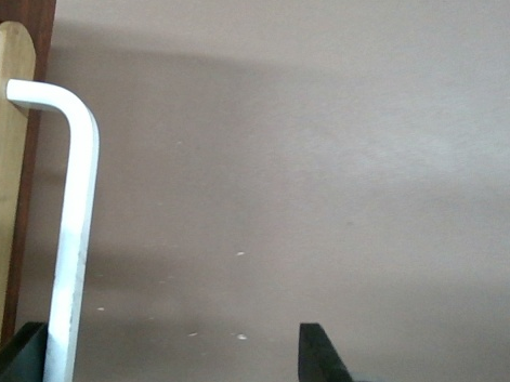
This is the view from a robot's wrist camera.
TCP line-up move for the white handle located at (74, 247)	Left: 32mm, up: 44mm.
